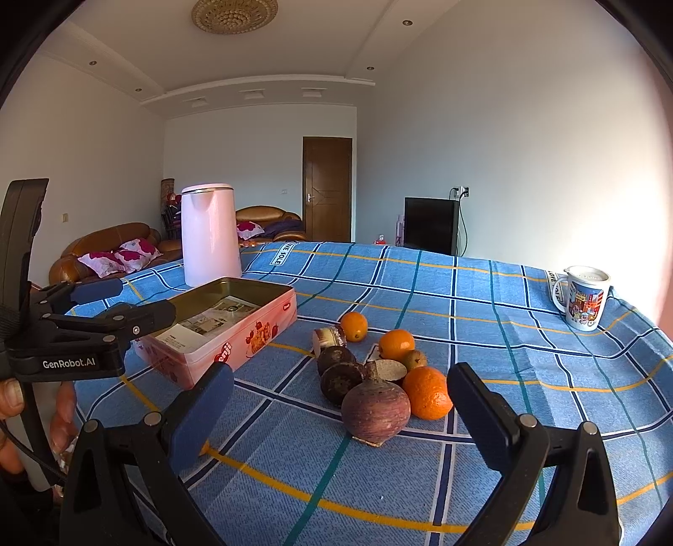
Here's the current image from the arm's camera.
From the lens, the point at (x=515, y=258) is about 1.23 meters away.
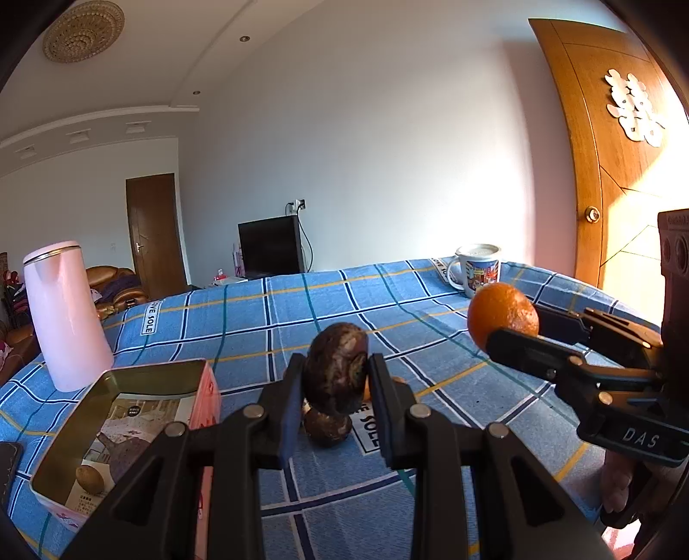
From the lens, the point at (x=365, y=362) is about 0.11 meters away.
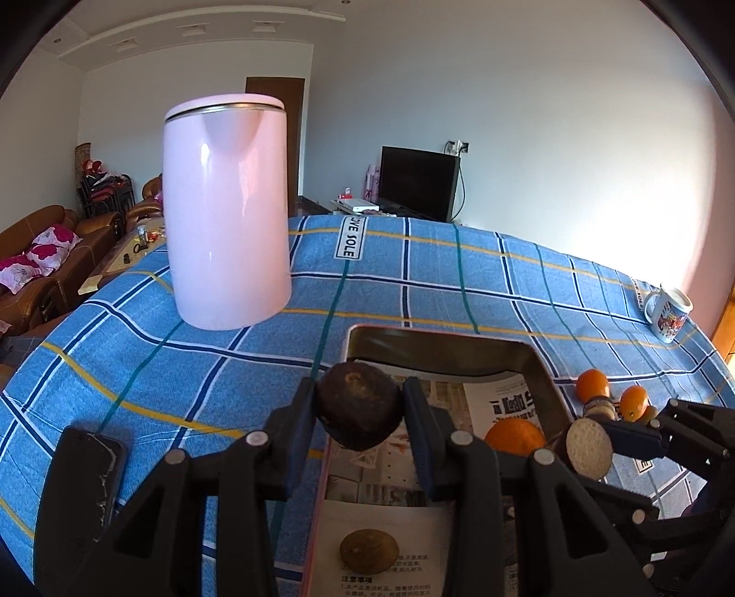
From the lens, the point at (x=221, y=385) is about 0.19 meters away.
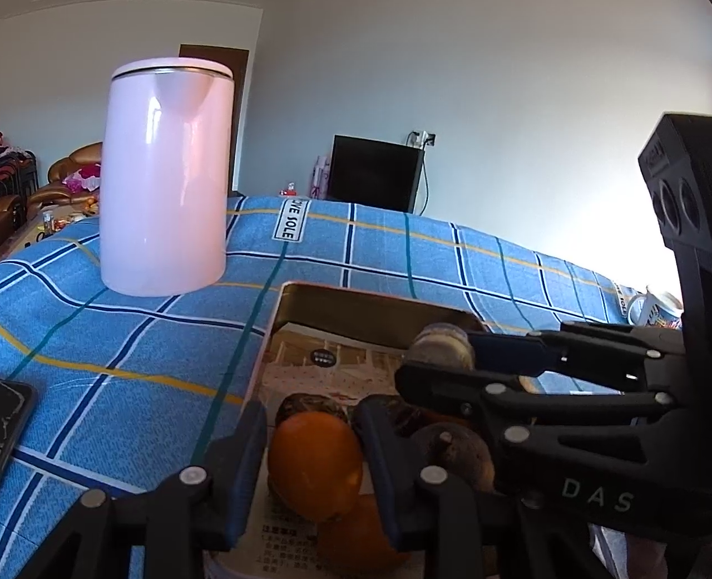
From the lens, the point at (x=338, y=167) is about 2.12 meters away.
